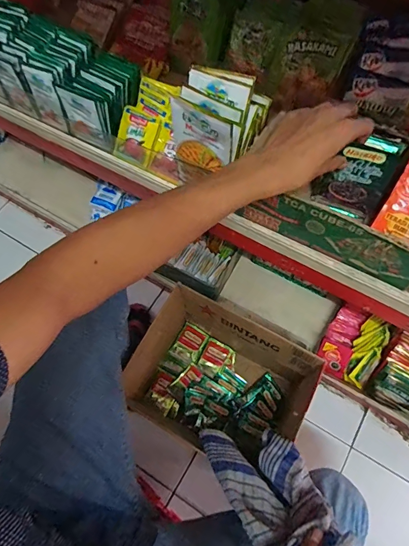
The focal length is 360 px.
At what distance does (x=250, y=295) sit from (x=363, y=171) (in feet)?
1.711

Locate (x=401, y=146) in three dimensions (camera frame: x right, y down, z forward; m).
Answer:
(0.243, -0.156, 0.458)

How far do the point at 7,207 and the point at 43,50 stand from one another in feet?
2.350

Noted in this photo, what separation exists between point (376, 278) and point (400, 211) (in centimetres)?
8.8

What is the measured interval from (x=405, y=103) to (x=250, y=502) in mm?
637

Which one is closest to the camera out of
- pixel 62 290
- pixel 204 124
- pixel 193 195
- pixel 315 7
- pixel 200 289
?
pixel 62 290

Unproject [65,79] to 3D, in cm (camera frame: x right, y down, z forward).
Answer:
(-21.1, -29.2, 55.7)

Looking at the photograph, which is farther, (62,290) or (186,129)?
(186,129)

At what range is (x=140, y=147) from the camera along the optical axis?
0.559 metres

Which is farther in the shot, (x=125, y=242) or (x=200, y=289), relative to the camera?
(x=200, y=289)

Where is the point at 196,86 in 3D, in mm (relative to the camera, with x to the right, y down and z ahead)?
(-10, -224, 443)

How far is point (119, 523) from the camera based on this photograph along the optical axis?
1.446ft

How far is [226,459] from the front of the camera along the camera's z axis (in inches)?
22.43

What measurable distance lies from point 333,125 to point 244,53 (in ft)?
1.007

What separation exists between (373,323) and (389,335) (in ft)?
0.170

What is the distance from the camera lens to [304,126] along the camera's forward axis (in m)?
0.399

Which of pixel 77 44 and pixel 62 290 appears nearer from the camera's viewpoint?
pixel 62 290

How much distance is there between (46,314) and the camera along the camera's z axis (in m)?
0.302

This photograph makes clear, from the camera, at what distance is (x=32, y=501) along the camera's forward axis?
1.355 ft

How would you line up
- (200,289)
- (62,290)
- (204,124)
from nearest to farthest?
(62,290), (204,124), (200,289)

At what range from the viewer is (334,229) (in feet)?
1.483

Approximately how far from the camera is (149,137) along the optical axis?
22.00 inches

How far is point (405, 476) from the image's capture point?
82.6 centimetres
